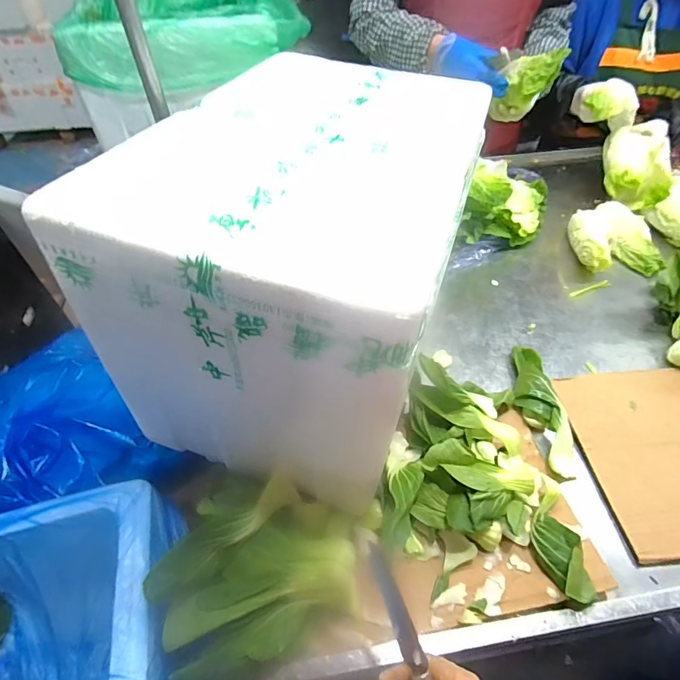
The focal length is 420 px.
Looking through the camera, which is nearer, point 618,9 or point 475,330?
point 475,330

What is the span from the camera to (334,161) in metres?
0.436

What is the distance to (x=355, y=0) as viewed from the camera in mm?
979

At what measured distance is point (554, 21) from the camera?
102.5 cm

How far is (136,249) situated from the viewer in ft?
1.079

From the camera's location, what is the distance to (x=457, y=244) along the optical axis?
34.87 inches

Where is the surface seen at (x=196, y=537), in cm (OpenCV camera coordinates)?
(-15.4, 21.3, 44.6)

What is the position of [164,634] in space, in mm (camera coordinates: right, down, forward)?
(-177, 298, 414)

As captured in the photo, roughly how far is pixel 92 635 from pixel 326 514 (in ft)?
1.083

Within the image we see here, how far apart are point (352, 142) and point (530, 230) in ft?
1.921

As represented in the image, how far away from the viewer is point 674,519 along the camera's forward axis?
0.549 meters

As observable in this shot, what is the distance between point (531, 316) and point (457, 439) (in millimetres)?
364

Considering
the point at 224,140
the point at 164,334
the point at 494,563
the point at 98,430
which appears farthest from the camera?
the point at 98,430

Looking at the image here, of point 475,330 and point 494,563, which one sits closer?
point 494,563

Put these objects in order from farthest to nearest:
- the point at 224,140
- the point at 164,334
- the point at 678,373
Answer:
the point at 678,373, the point at 224,140, the point at 164,334

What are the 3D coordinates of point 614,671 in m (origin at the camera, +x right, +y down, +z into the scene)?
(0.612, 0.738, 0.912)

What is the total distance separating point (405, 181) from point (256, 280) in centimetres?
21.0

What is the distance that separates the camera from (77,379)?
740 mm

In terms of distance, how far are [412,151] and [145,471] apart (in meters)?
0.703

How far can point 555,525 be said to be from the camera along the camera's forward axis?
50.5 centimetres

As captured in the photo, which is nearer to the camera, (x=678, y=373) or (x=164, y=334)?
(x=164, y=334)

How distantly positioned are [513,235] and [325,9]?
168.0 centimetres

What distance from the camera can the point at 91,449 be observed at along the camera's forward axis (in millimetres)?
734
